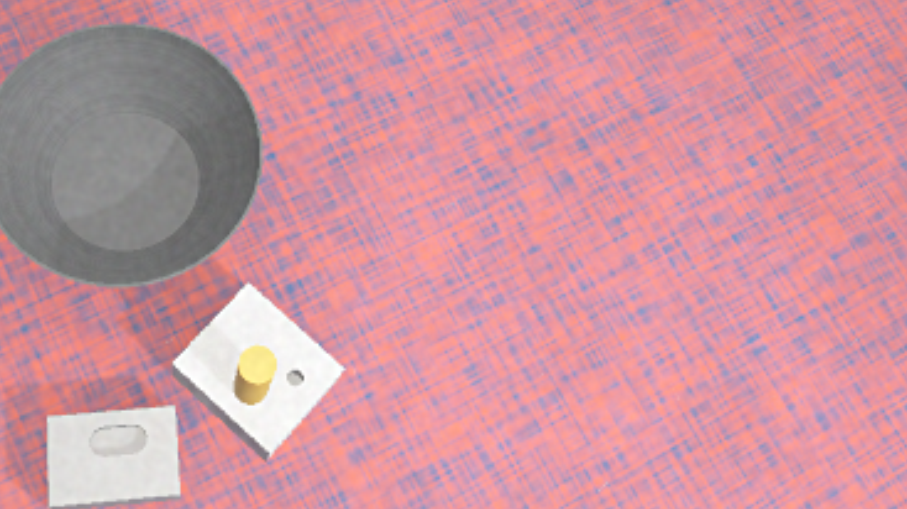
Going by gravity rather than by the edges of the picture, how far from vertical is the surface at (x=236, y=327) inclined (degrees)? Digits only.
90
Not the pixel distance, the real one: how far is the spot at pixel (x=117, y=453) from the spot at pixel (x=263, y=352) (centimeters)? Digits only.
11.4
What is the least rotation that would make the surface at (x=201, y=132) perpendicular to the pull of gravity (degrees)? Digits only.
51
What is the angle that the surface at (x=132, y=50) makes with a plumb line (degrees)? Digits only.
30
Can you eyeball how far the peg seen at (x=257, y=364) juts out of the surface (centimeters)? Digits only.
6.3
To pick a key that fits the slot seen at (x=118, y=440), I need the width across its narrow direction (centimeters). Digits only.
1.5
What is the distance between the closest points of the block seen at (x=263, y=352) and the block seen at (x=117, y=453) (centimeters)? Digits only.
1.4
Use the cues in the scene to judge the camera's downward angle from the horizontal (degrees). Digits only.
70
